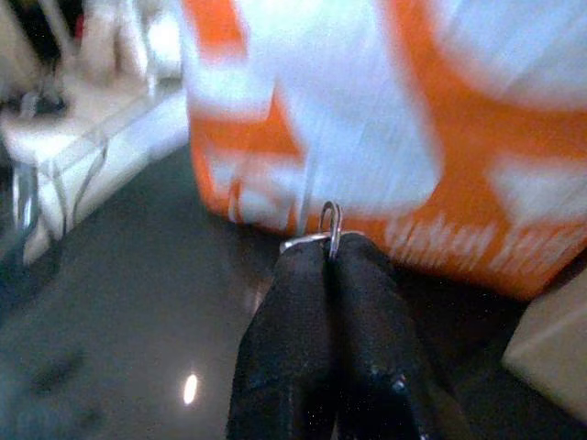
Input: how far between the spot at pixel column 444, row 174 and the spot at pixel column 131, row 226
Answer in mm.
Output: About 217 millimeters apart.
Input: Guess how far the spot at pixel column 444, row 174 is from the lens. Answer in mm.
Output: 172 millimeters.
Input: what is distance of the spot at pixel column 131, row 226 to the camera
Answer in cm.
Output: Maybe 27.5 centimeters.
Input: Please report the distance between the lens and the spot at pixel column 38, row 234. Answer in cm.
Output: Somewhere near 27.4 centimeters.
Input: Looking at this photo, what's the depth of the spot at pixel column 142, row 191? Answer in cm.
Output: Its depth is about 29.4 centimeters.
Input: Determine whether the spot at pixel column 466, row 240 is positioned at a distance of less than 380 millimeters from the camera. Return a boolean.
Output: True
